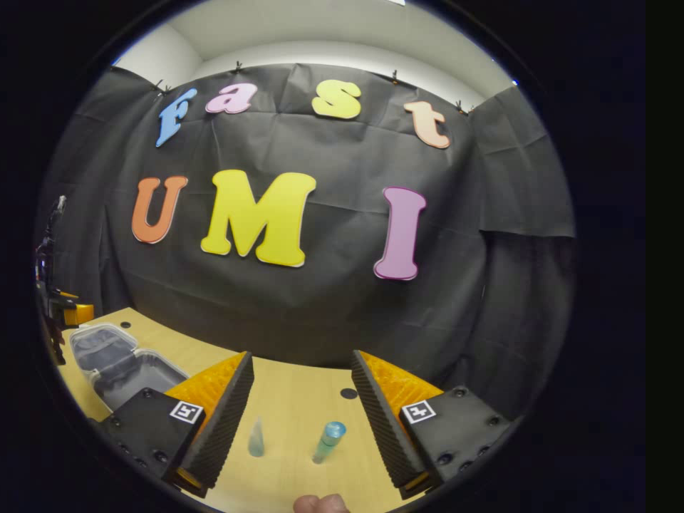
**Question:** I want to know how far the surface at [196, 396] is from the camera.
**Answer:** 7.0 cm

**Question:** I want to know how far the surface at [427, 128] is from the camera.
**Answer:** 76.5 cm

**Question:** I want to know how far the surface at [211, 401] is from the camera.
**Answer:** 6.9 cm

